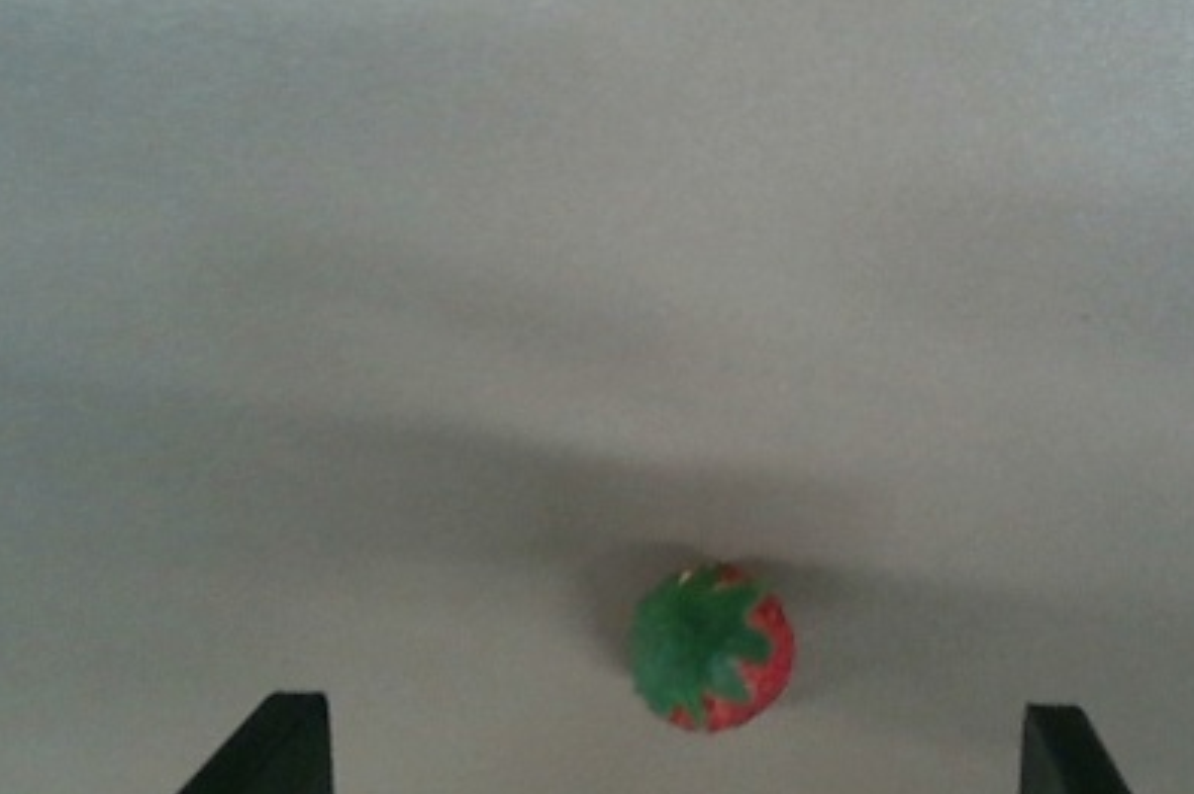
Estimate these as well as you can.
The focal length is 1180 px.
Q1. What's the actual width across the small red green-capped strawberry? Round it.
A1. 3 centimeters

